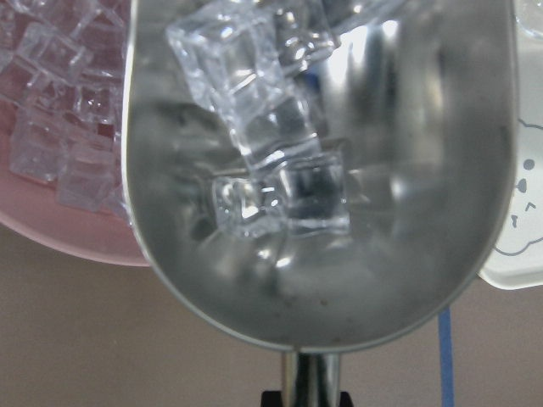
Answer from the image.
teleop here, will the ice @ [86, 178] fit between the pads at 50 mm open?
Yep.
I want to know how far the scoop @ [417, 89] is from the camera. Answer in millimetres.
The depth is 122 mm.
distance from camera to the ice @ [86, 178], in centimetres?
Around 18.8 cm.
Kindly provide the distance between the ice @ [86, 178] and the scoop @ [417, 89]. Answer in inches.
About 6.0 in.
